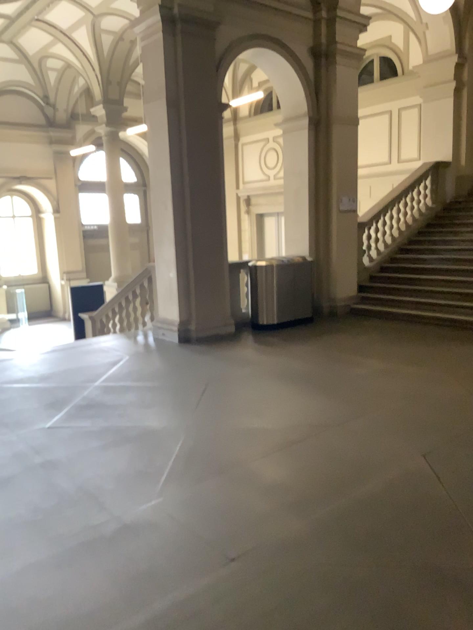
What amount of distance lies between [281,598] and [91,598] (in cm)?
80

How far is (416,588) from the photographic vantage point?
2.23m

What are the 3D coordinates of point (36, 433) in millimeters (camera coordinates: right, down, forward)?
(-1527, 963, 4066)

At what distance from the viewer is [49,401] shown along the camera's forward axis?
478cm

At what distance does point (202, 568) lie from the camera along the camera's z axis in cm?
241

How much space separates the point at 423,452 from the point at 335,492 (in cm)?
81

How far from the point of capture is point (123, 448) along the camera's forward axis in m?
3.75

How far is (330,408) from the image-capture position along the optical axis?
4.36 meters

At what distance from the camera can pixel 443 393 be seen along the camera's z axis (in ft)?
15.0

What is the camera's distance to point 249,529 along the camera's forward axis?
2711mm

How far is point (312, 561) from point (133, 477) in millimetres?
1331

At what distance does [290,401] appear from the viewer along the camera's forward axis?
459 centimetres

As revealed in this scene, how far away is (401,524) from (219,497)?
100 centimetres

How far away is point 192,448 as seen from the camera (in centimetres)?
371

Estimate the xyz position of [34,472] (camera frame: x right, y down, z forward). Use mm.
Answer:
(-1305, 1069, 3432)

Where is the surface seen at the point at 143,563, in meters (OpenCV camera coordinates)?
(-0.43, 1.19, 2.45)
